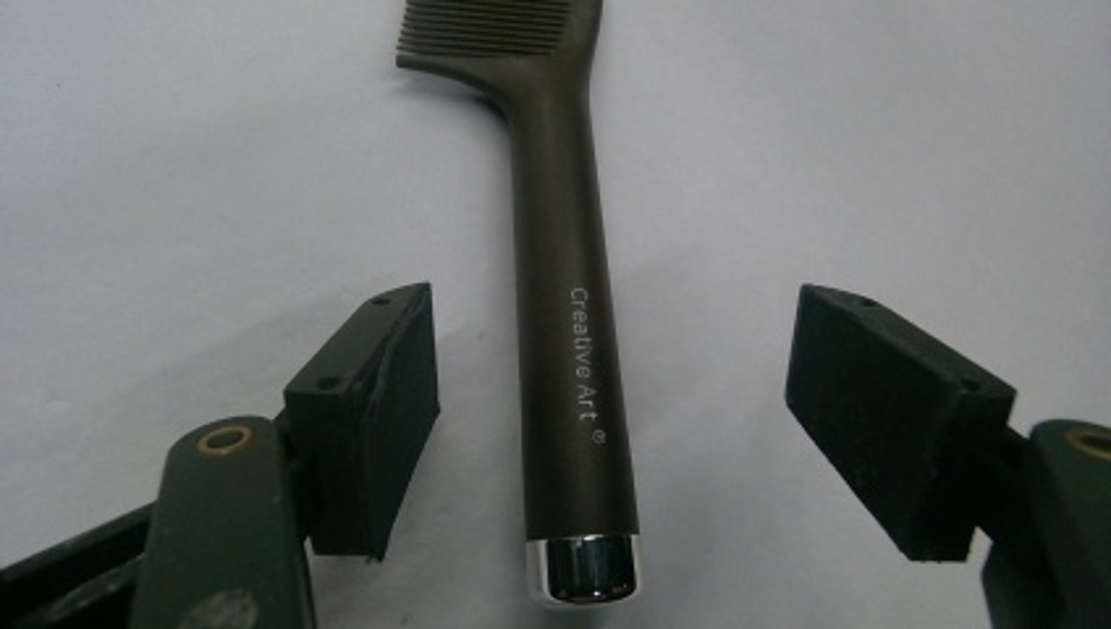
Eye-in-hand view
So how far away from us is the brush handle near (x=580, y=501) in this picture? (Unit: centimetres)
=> Looks like 9.3 cm.
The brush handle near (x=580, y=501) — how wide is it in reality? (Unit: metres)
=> I'd estimate 0.018 m.
